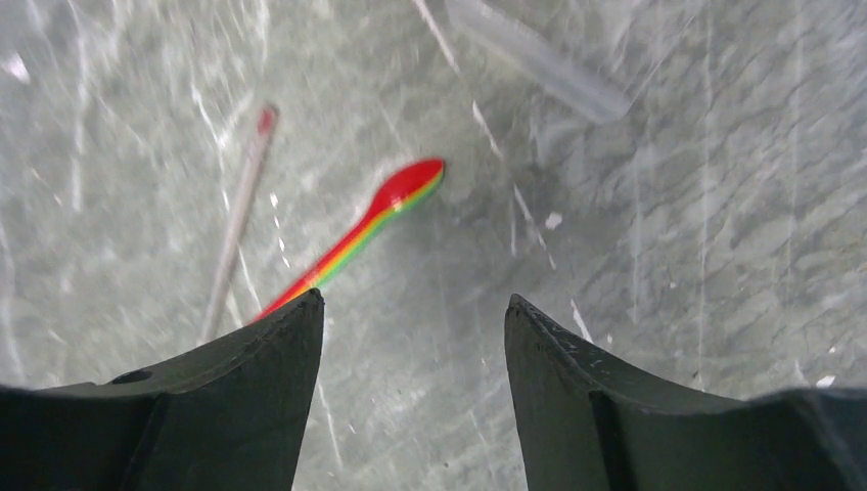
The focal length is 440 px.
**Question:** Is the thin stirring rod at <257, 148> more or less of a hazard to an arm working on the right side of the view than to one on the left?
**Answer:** less

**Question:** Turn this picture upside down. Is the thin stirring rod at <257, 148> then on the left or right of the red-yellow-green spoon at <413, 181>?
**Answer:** right

